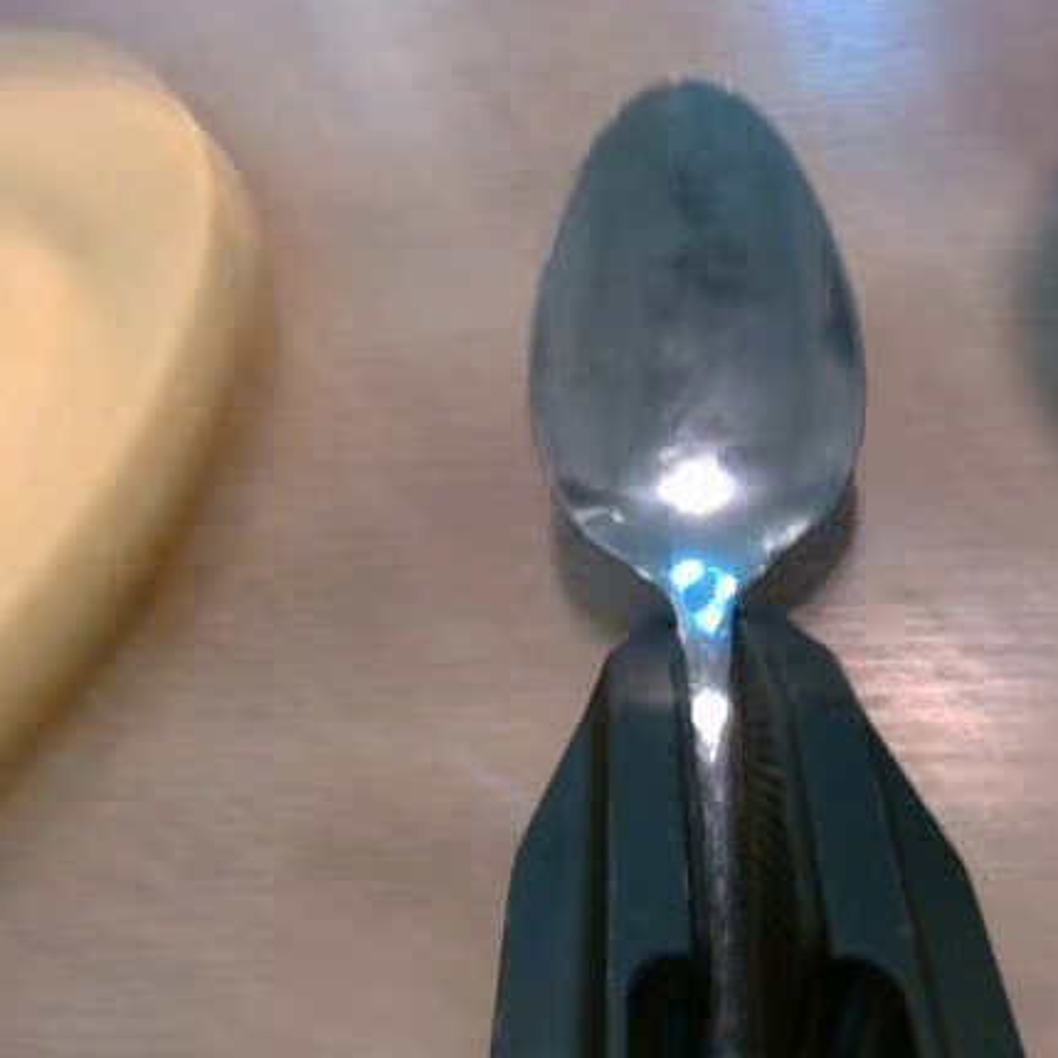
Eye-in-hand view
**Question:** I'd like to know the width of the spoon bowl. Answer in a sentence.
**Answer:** I'd put it at 0.038 m.

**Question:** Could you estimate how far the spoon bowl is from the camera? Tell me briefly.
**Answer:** Close to 0.114 m.

